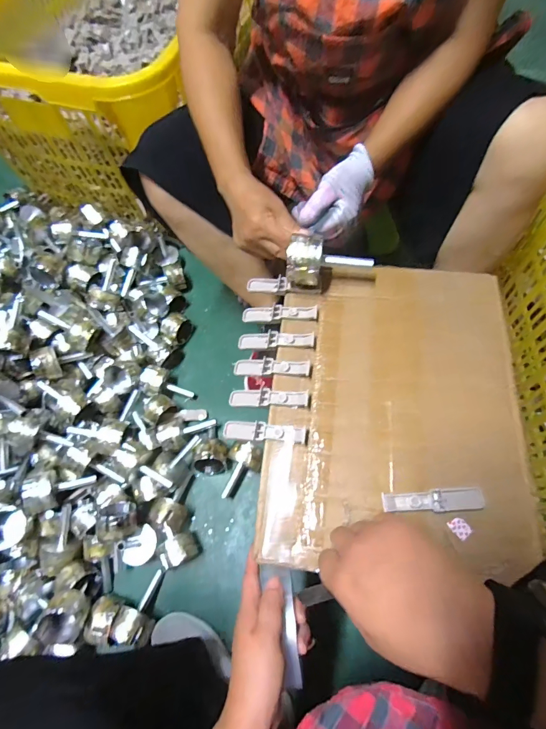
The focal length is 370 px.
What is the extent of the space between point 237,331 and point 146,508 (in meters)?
0.400

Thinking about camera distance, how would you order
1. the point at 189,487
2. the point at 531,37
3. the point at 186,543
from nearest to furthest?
the point at 186,543 → the point at 189,487 → the point at 531,37

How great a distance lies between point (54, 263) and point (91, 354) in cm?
20.1

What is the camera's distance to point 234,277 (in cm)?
64.2

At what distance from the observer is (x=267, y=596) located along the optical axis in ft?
1.159

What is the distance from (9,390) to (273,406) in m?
0.516

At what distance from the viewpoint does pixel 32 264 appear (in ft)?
2.334

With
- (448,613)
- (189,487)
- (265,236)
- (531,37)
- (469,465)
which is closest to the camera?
(448,613)

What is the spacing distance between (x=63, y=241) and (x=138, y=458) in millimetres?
498

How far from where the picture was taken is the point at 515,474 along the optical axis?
1.245 ft

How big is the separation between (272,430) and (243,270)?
1.095ft

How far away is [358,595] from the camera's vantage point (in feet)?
0.816

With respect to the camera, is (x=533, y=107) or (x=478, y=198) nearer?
(x=533, y=107)

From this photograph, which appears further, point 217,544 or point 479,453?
point 217,544

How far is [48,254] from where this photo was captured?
744mm

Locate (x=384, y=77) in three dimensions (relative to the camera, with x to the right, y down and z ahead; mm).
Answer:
(157, -405, 517)

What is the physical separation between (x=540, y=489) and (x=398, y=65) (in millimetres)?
697

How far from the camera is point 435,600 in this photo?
8.71 inches

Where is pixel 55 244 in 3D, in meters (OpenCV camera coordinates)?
(-0.471, -0.260, 0.792)

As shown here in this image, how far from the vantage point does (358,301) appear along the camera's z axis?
0.484 metres

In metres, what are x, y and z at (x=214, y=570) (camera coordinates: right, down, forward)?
(-0.103, 0.361, 0.642)

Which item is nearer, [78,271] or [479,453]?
[479,453]

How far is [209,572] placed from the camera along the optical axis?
64.1 cm
